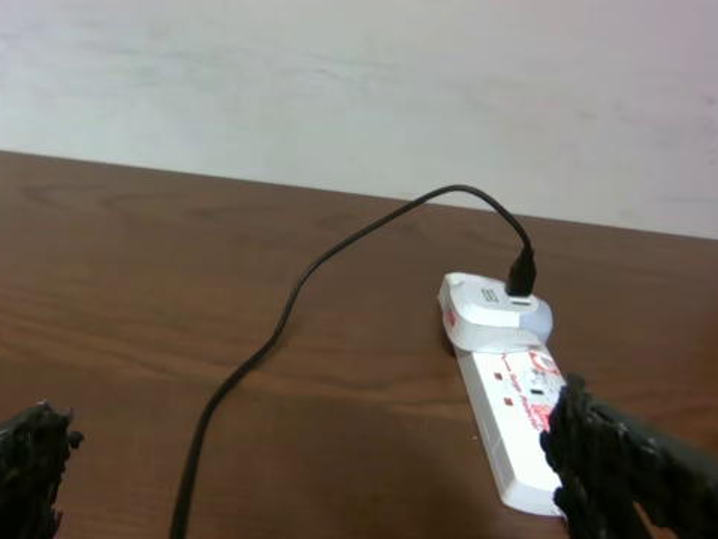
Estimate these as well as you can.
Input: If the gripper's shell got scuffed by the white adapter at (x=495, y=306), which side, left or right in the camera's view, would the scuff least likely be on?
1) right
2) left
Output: 2)
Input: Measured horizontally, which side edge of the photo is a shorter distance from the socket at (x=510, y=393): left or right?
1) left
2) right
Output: 2)
